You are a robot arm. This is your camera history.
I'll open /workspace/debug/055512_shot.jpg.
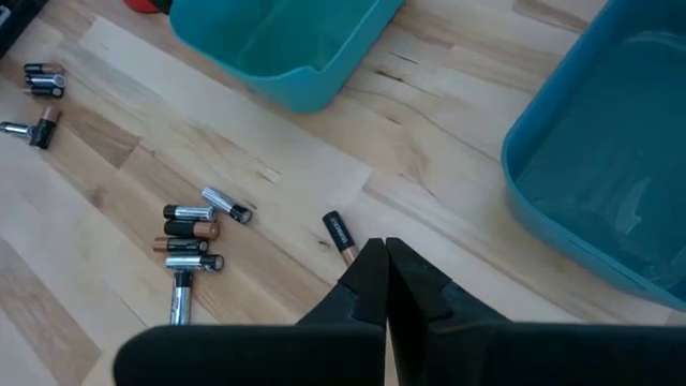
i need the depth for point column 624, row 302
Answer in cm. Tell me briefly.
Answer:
22.0 cm.
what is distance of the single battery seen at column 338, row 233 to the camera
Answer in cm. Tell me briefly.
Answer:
Around 26.6 cm.
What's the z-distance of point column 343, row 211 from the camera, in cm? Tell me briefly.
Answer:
Roughly 28.3 cm from the viewpoint.
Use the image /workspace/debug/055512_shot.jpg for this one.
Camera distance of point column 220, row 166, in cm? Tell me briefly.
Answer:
The camera is 32.4 cm from point column 220, row 166.
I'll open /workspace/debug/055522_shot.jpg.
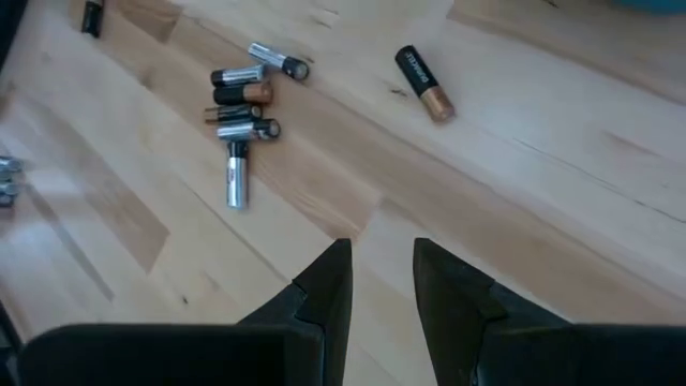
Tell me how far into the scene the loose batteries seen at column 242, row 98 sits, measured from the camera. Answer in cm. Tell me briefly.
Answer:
25.8 cm from the camera.
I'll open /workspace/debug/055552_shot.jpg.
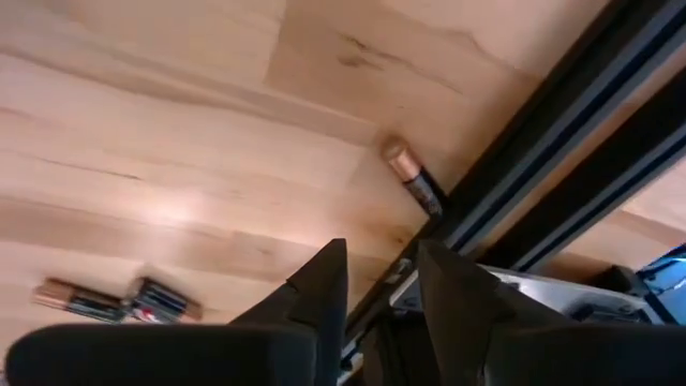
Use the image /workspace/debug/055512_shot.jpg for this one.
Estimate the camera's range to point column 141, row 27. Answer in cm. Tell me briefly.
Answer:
Approximately 40.5 cm.
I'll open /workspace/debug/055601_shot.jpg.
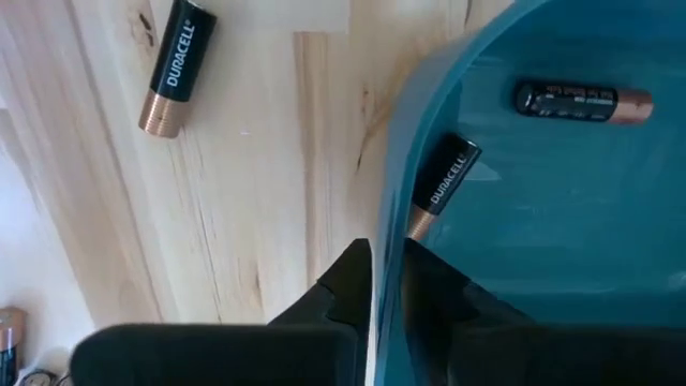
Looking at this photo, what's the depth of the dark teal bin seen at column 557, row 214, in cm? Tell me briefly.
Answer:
Somewhere near 16.5 cm.
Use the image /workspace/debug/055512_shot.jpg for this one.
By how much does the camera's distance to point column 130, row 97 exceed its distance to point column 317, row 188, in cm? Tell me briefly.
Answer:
I'd say 8.5 cm.
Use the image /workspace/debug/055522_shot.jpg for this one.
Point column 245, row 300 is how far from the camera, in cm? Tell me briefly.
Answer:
It's roughly 25.6 cm from the lens.
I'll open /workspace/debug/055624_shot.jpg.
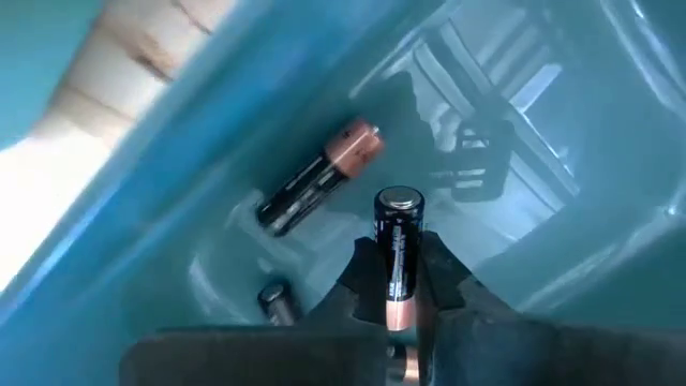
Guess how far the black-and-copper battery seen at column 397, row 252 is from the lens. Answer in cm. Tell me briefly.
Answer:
The depth is 9.4 cm.
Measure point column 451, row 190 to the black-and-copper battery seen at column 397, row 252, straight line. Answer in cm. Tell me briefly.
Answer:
The distance is about 4.1 cm.
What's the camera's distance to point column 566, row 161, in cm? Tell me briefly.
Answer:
11.7 cm, roughly.
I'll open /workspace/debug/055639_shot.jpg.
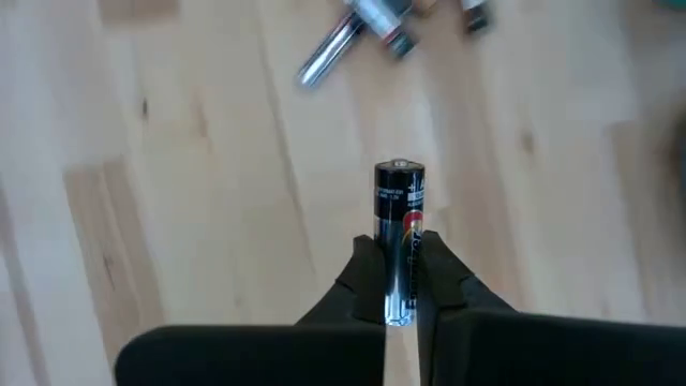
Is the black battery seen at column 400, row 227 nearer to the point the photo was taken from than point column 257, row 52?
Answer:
yes
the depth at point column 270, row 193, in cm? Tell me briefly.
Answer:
20.6 cm from the camera.
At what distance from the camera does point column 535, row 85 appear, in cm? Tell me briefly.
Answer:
Approximately 21.2 cm.
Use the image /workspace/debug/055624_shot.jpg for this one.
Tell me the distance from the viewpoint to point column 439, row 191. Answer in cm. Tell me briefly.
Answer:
Roughly 12.3 cm from the viewpoint.
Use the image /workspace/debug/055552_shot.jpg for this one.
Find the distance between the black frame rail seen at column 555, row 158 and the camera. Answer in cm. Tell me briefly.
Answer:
Roughly 15.6 cm.
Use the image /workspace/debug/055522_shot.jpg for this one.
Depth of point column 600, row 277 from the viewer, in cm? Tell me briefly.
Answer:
Roughly 16.6 cm from the viewpoint.
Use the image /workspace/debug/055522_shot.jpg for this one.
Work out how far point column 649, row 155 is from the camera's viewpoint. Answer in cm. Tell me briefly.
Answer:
Approximately 16.2 cm.
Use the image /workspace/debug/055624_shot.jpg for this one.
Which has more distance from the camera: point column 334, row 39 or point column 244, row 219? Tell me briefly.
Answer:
I'd go with point column 244, row 219.
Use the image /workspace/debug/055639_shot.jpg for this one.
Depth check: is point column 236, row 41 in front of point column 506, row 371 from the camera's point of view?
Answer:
no
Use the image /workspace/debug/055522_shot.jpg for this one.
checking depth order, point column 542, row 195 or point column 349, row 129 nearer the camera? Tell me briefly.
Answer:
Going with point column 542, row 195.
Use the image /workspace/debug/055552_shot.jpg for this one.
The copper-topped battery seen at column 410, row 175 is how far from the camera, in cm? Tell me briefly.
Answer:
Roughly 16.7 cm from the viewpoint.
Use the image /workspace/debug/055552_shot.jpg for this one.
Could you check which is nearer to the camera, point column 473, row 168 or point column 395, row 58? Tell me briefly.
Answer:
It's point column 395, row 58.
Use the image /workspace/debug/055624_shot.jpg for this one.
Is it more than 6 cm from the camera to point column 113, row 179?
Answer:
yes
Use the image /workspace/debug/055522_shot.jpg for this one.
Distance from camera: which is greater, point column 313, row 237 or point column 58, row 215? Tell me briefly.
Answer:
The more distant is point column 58, row 215.
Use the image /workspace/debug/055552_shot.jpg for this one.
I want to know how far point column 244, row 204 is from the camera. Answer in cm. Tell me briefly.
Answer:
Close to 17.6 cm.
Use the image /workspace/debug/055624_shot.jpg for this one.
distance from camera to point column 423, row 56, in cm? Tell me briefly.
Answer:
Somewhere near 10.8 cm.
